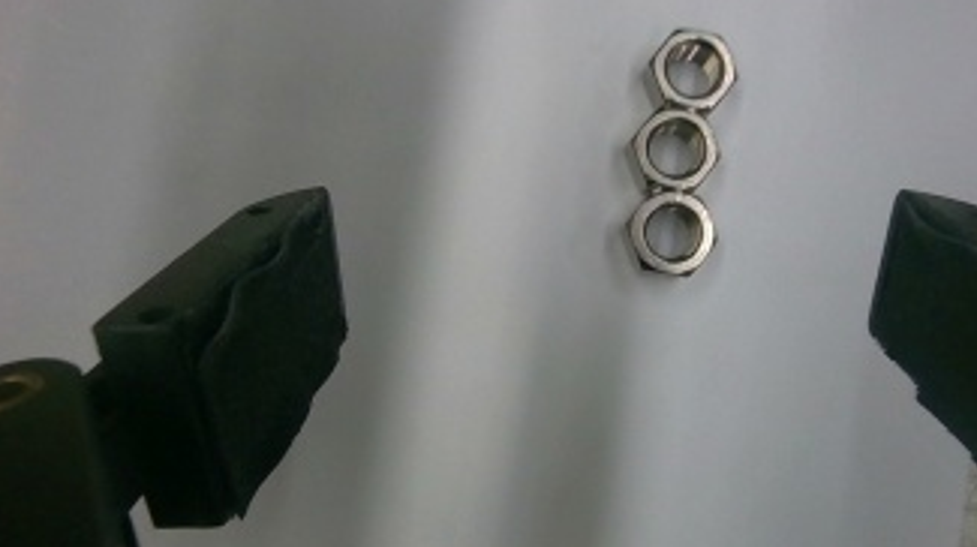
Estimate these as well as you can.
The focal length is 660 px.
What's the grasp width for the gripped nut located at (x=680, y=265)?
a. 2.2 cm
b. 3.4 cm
a. 2.2 cm
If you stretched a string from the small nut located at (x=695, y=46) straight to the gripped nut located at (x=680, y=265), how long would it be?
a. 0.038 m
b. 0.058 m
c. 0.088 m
b. 0.058 m
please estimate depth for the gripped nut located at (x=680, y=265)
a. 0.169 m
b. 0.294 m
a. 0.169 m
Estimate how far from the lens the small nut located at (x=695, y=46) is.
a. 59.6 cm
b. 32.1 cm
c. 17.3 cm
c. 17.3 cm
